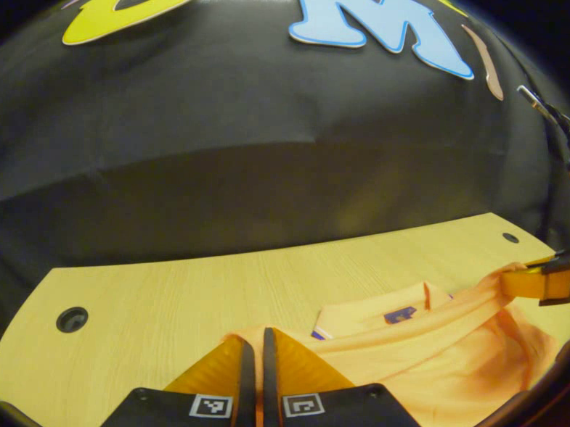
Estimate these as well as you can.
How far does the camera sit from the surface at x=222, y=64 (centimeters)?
23 centimeters
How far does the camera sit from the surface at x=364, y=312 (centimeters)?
21 centimeters
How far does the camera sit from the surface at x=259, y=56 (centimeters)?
23 centimeters
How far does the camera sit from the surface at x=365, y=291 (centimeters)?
25 centimeters
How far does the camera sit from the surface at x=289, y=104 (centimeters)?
26 centimeters
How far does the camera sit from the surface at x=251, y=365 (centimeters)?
9 centimeters
